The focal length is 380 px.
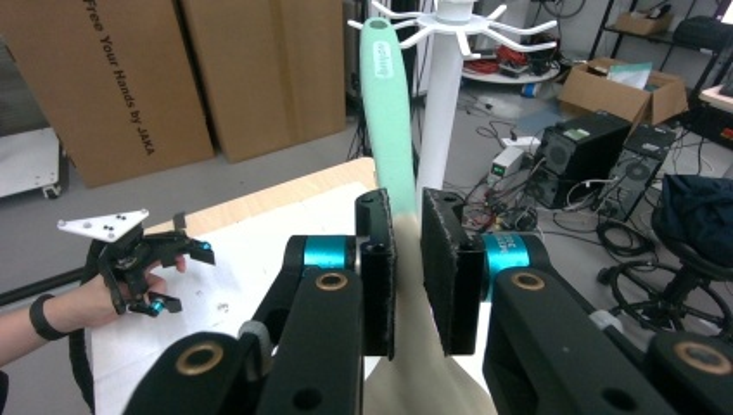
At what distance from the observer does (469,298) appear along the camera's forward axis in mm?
76

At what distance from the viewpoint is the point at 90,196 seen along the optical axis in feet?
6.148

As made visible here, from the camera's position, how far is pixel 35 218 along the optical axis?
1736 mm

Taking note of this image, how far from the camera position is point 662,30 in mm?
2478

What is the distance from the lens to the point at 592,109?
2385 millimetres

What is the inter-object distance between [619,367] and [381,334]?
0.139ft

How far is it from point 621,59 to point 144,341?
3.470 meters

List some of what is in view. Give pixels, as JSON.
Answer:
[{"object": "hooks", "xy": [450, 26]}]

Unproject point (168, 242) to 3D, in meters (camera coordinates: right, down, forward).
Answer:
(-0.276, 0.050, 0.522)

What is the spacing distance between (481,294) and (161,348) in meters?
0.551

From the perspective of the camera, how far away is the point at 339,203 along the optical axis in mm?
750

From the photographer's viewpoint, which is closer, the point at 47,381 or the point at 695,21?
the point at 47,381

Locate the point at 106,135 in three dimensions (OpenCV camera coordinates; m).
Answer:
(-1.243, -0.340, 1.784)

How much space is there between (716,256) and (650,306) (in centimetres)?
35.9

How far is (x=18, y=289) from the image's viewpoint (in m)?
1.427

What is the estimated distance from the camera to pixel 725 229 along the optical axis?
0.897m

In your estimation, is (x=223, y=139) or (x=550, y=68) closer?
(x=223, y=139)

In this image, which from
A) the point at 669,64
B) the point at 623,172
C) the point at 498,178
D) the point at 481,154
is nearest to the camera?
the point at 623,172
